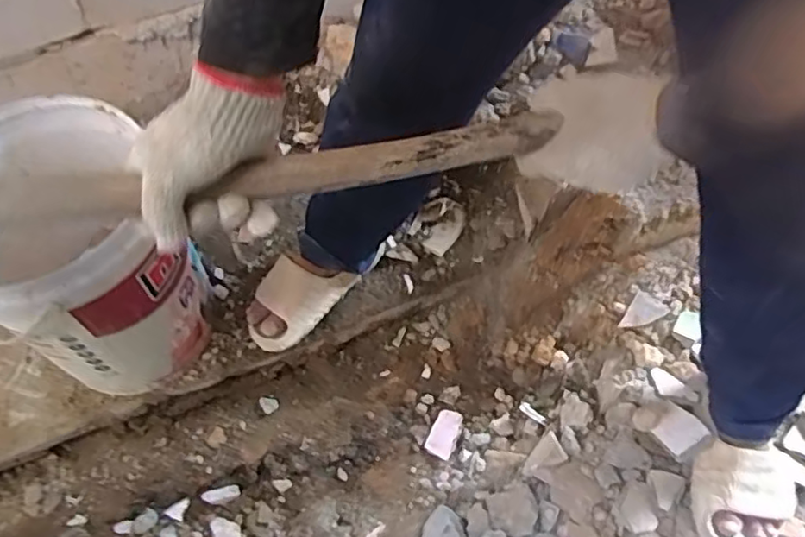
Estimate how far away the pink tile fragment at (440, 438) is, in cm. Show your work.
Edge pixels: (455, 411), (435, 456)
Actual span ~ 8.6 cm
Span in pixels = sqrt((455 - 435)**2 + (456 - 411)**2) = 49 px
Focal length ~ 610 px
Distance from the camera = focal length * actual span / span in pixels = 610 * 8.6 / 49 = 107.1 cm
